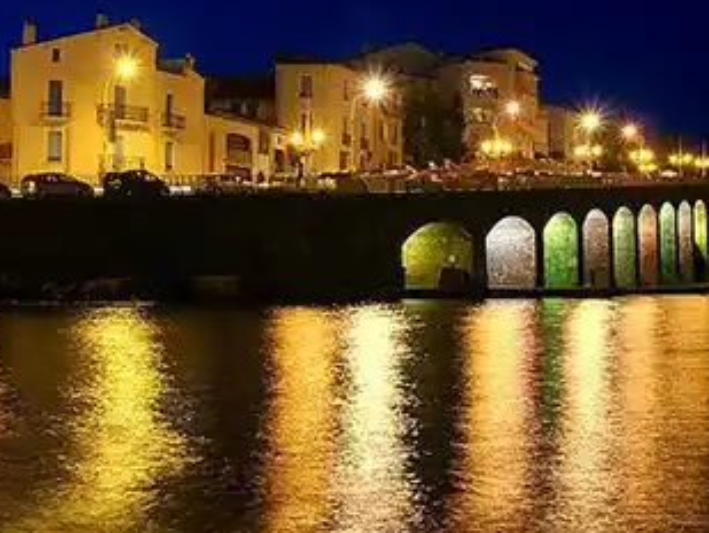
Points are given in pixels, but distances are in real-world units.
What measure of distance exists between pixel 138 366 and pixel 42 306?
24109 mm

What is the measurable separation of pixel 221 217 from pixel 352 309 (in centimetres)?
999

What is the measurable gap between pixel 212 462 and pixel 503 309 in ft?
144

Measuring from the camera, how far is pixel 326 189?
7483cm

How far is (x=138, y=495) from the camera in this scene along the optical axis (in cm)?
2065

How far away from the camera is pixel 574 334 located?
175 feet

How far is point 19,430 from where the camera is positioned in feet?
87.4

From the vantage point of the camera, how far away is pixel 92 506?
19.7 meters

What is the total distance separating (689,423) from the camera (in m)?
30.9

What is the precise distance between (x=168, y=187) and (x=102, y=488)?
2056 inches

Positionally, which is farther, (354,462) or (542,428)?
(542,428)

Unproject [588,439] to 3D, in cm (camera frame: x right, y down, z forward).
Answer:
(485, 359, 2762)

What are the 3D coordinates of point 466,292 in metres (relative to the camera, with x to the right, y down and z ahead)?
(6.20, 1.46, 73.37)

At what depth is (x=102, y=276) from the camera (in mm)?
67005

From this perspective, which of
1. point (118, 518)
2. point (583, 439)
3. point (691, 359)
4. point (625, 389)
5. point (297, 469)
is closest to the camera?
point (118, 518)

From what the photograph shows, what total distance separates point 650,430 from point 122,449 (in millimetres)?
11710

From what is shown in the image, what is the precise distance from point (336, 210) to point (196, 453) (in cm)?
4732

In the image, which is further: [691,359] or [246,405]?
[691,359]

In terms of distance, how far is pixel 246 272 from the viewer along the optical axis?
6976cm

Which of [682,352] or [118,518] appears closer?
[118,518]

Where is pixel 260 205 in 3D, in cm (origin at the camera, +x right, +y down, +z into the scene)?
(-495, -320, 6992)

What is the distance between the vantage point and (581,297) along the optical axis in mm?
77243

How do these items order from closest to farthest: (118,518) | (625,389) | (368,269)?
1. (118,518)
2. (625,389)
3. (368,269)
